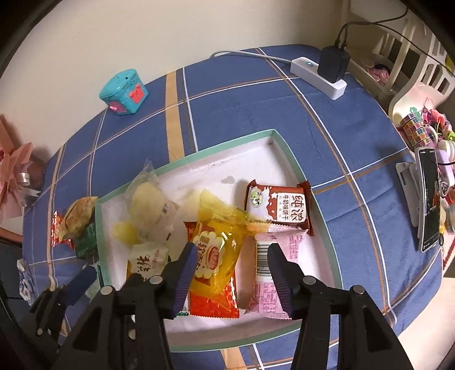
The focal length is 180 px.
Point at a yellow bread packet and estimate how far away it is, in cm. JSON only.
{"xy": [220, 231], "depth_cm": 14.5}
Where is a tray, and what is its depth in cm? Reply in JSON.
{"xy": [223, 168], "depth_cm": 23.0}
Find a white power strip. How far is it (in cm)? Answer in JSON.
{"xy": [304, 67], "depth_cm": 24.2}
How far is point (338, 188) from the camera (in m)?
0.20
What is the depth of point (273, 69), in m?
0.28
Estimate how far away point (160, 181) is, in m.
0.23
